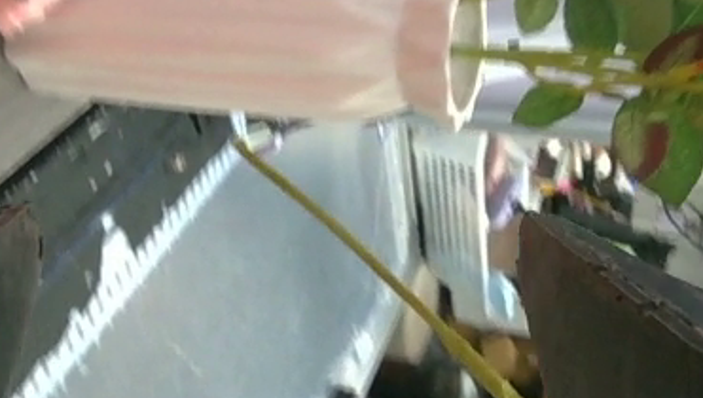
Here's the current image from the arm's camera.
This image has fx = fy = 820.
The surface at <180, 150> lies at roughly 59cm from the camera.
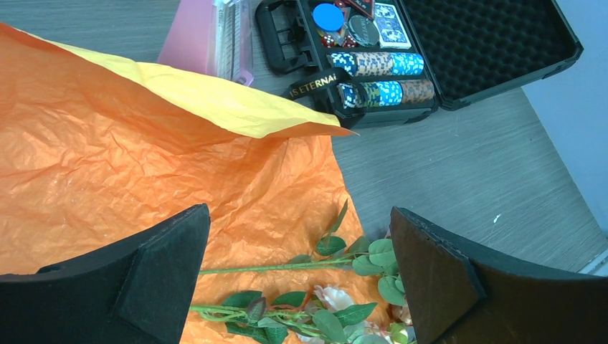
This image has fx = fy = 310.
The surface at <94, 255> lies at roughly 8cm from the camera.
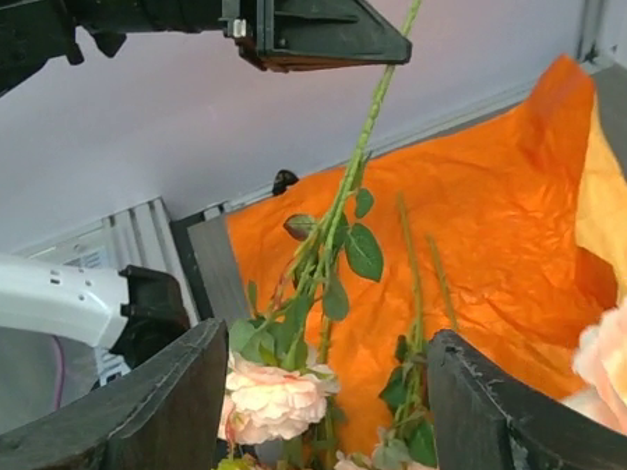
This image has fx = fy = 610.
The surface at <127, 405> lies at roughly 9cm from the camera.
